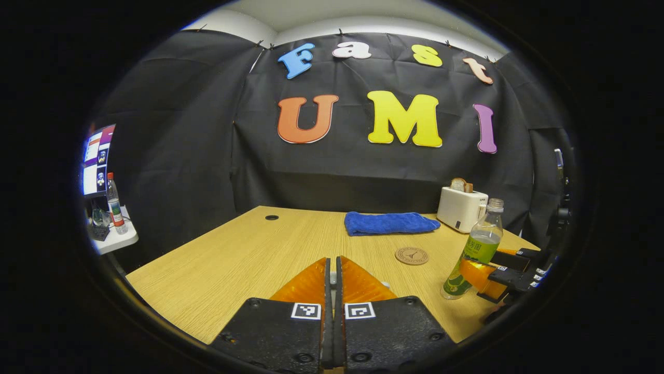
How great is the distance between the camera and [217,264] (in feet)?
0.852

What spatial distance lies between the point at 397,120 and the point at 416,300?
0.739m

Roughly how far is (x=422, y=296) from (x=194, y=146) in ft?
3.198

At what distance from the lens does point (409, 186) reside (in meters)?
0.653

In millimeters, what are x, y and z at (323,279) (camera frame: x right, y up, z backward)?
(-7, -74, -107)

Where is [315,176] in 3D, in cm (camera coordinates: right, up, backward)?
(-7.7, 7.4, -72.0)

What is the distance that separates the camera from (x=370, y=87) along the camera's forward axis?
0.625 m

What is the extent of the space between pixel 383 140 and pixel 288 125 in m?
0.453

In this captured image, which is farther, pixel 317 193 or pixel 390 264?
pixel 317 193

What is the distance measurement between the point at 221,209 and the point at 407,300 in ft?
2.953

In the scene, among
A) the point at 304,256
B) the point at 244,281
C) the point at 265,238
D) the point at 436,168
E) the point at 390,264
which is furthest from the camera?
the point at 436,168

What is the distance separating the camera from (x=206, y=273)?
0.717 feet

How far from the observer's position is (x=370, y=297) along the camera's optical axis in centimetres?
7.9

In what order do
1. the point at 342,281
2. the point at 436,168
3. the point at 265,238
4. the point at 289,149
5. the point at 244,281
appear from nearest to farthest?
the point at 342,281 → the point at 244,281 → the point at 265,238 → the point at 436,168 → the point at 289,149

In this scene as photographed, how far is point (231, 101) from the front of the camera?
659 millimetres

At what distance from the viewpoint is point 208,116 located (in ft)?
1.865

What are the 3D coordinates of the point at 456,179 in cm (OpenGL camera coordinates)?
(47.7, 4.9, -50.6)

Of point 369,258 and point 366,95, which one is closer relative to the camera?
point 369,258

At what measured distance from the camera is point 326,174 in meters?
0.709

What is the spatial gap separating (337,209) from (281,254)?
41.4 cm

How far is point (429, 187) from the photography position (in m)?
0.635

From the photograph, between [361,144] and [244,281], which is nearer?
[244,281]

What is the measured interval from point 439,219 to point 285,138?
0.803 m
